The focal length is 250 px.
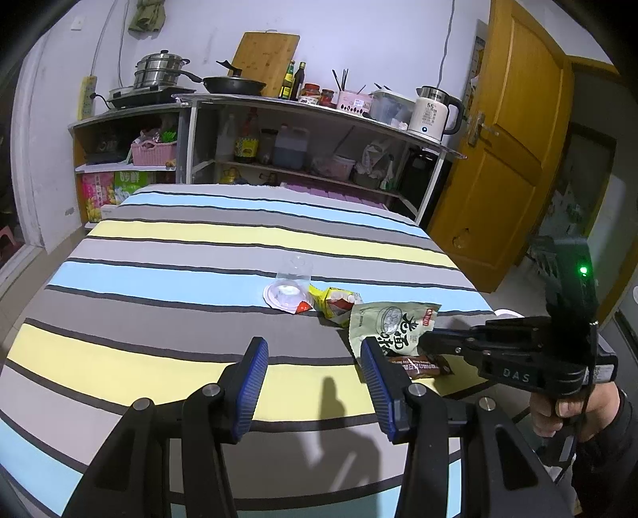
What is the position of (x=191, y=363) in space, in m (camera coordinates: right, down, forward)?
(-0.090, 0.061, 0.152)

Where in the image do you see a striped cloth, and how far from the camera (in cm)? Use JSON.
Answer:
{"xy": [199, 279], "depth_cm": 22.2}

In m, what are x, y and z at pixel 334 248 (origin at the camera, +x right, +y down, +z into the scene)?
(0.024, -0.040, 0.326)

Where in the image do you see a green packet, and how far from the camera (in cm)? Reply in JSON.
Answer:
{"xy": [393, 325], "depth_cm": 19.7}

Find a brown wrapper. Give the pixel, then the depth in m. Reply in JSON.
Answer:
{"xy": [419, 365], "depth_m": 0.186}

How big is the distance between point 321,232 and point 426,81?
52.71 inches

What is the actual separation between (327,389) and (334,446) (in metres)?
0.043

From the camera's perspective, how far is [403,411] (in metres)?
0.068

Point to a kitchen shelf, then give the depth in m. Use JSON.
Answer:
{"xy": [319, 112], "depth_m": 0.767}

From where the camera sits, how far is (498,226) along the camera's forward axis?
1113 mm

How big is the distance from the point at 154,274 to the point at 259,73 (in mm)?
1204

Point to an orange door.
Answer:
(514, 132)

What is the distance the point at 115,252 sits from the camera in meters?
0.215

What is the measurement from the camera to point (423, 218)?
3.809 ft

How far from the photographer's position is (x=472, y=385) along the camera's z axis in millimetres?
184

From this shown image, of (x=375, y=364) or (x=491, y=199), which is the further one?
(x=491, y=199)

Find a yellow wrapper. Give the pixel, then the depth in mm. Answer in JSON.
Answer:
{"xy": [335, 300], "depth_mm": 197}

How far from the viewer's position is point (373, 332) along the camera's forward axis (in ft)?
0.646

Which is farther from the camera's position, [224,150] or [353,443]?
[224,150]

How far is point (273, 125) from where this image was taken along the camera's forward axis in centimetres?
104.2

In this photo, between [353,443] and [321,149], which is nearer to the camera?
[353,443]

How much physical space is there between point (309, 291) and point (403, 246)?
0.224 meters

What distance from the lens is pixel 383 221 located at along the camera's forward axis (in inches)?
17.71
